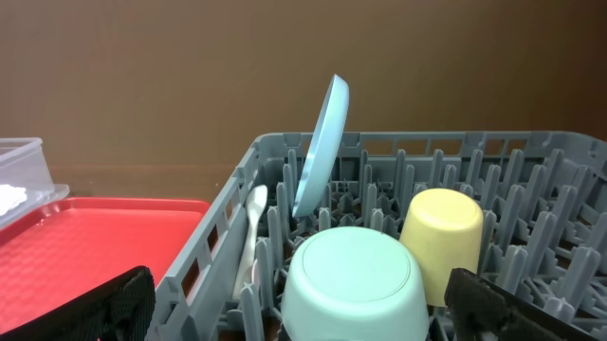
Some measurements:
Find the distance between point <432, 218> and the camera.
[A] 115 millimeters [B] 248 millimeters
B
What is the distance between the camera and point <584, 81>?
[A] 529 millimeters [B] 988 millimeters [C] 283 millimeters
A
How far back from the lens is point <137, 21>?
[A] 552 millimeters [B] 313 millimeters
A
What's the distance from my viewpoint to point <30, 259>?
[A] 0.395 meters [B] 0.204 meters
A
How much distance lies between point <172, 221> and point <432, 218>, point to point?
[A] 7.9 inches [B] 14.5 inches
B
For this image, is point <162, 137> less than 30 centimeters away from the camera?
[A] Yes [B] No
B
